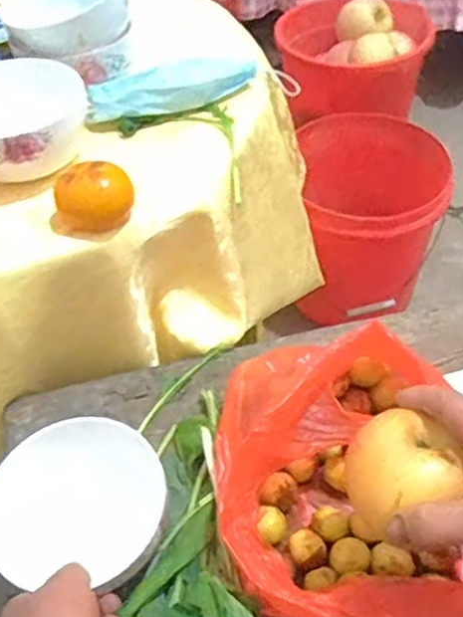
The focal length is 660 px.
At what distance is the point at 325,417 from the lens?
0.492m

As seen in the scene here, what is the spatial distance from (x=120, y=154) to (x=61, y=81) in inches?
3.33

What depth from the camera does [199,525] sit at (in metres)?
0.459

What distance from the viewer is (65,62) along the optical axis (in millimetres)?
635

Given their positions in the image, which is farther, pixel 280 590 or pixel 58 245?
pixel 58 245

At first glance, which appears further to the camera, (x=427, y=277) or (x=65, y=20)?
(x=427, y=277)

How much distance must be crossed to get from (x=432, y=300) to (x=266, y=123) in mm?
566

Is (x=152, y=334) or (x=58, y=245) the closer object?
(x=58, y=245)

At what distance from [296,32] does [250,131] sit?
0.759 meters

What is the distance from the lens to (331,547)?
18.37 inches

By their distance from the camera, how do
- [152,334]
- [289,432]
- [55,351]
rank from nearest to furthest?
1. [289,432]
2. [55,351]
3. [152,334]

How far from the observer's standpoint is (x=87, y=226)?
54.4cm

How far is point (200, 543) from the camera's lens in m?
0.449

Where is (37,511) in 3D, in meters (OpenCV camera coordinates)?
(-0.136, 0.142, 0.458)

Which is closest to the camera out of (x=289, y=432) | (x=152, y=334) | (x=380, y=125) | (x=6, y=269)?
(x=289, y=432)

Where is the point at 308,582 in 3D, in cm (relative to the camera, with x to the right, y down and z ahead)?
(5.3, 19.1, 44.7)

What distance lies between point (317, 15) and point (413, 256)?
55.0cm

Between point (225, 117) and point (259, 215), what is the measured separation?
97 millimetres

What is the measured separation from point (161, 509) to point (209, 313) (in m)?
0.231

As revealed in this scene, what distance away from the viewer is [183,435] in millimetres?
547

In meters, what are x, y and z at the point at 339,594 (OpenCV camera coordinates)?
(0.068, 0.180, 0.402)

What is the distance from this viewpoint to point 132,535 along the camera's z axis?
1.463ft

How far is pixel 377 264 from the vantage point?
1033 mm
